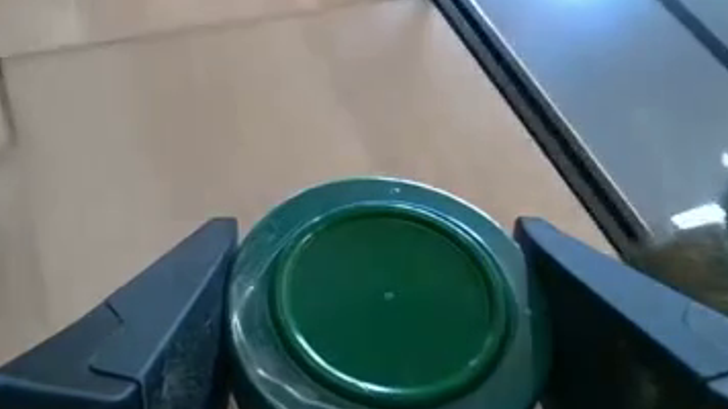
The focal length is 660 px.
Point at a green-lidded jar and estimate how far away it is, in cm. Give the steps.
Pixel: (391, 328)
Edges: (232, 338), (547, 338)
Apparent size = 547 - 232 = 315 px
Real size ≈ 4.0 cm
Depth = focal length * real size / apparent size = 660 * 4.0 / 315 = 8.4 cm
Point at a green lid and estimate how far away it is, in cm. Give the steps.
Pixel: (391, 287)
Edges: (315, 228), (472, 385)
Apparent size = sqrt((472 - 315)^2 + (385 - 228)^2) = 222 px
Real size ≈ 2.9 cm
Depth = focal length * real size / apparent size = 660 * 2.9 / 222 = 8.6 cm
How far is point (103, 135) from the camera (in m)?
0.243
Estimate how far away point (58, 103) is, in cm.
24.9
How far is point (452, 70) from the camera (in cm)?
29.4
